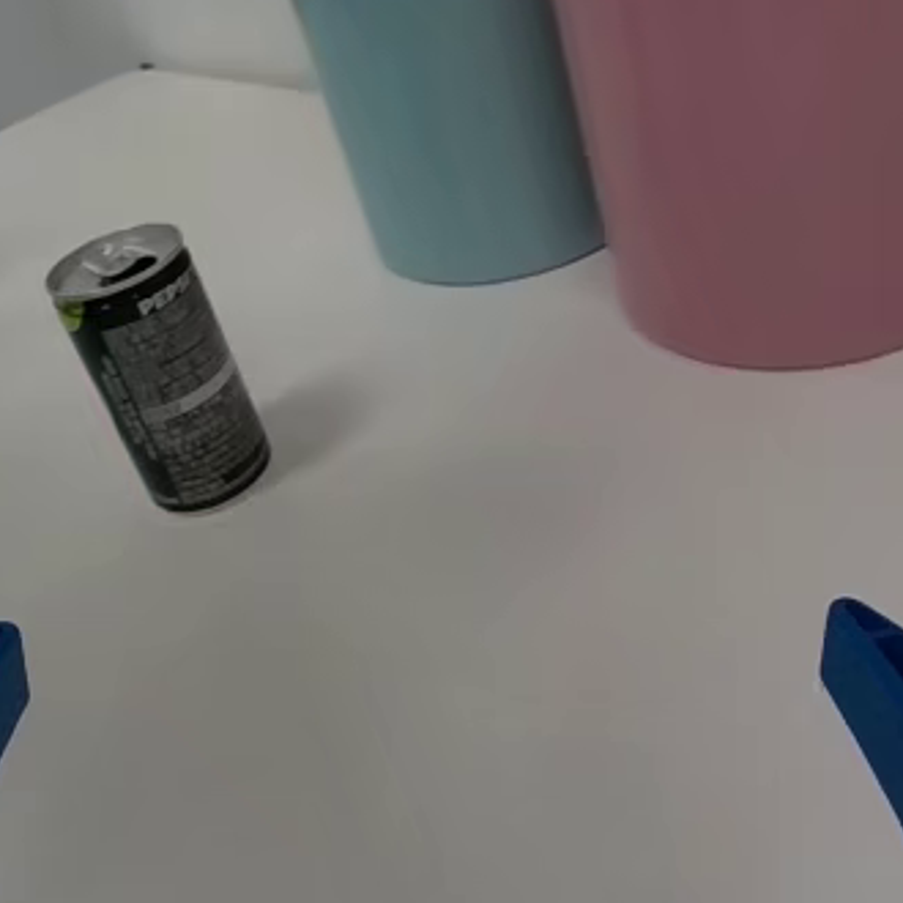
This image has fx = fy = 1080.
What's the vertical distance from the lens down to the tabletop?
Approximately 25.1 centimeters.
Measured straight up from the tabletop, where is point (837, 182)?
Approximately 7.5 centimeters.
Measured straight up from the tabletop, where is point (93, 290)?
Approximately 10.3 centimeters.
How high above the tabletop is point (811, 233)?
Approximately 5.7 centimeters.
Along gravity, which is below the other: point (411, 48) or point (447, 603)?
Point (447, 603).
